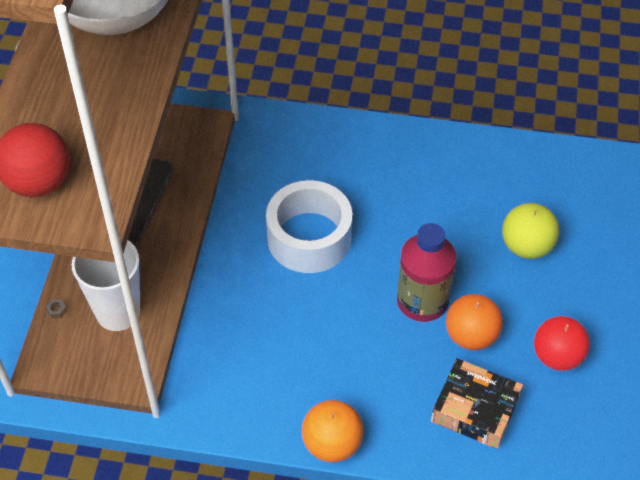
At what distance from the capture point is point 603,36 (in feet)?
9.441

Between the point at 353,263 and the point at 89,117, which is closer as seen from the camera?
the point at 89,117

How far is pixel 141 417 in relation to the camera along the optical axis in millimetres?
1311

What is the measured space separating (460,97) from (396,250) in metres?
1.387

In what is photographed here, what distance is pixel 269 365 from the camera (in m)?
1.348

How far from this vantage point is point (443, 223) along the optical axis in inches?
57.58

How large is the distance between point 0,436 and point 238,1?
123.8 cm

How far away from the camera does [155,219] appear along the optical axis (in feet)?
4.748

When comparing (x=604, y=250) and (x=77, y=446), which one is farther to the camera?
(x=77, y=446)

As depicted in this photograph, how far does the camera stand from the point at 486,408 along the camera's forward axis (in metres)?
1.283

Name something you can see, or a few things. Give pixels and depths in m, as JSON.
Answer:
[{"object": "cup", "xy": [112, 297], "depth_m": 1.285}]

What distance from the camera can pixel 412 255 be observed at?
130.9cm

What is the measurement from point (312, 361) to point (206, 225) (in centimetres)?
22.7

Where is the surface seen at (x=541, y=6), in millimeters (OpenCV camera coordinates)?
(541, -570, 2937)

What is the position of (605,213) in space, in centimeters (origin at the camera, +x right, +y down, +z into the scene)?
(34.9, -3.2, 147.2)

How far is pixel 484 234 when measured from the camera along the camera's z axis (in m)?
1.453

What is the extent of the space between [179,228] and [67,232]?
36.9 centimetres

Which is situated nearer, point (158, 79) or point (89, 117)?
point (89, 117)
